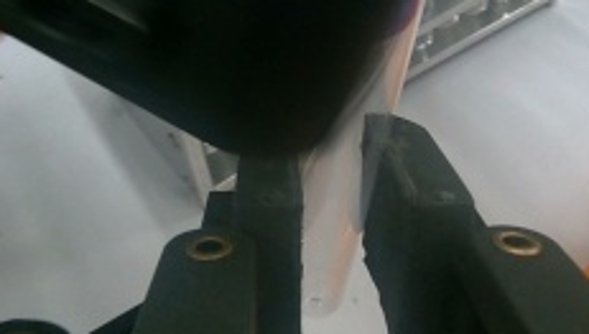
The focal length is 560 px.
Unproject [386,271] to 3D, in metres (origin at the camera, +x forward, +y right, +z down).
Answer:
(0.088, 0.015, 0.017)

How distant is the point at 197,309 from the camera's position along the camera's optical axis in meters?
0.06

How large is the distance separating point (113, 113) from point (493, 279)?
25.8 cm

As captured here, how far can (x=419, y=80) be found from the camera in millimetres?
297

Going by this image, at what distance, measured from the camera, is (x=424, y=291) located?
0.08 metres

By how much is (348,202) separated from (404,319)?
0.02m

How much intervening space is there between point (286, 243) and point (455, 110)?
226mm

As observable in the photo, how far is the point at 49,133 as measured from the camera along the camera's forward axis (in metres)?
0.28

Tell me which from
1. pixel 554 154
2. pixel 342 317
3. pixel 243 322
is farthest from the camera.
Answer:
pixel 554 154

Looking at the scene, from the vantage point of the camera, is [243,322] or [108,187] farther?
[108,187]

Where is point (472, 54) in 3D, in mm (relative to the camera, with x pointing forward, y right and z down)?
(308, 99, -62)

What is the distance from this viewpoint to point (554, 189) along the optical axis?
0.828ft

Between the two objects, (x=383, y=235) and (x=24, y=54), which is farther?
(x=24, y=54)

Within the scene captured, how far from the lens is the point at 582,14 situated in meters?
0.33

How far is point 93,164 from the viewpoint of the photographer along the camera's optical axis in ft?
0.89

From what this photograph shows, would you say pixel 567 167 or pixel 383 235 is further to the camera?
pixel 567 167

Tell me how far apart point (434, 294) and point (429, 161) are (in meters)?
0.02

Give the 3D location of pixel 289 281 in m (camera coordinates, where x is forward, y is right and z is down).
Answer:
(0.079, -0.001, 0.016)

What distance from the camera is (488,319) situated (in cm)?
6.6

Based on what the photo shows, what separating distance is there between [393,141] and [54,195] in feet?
0.69

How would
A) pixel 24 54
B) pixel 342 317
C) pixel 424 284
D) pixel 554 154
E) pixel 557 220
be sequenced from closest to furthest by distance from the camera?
1. pixel 424 284
2. pixel 342 317
3. pixel 557 220
4. pixel 554 154
5. pixel 24 54

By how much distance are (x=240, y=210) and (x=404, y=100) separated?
22.4 centimetres

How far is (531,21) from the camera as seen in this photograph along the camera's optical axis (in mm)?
323
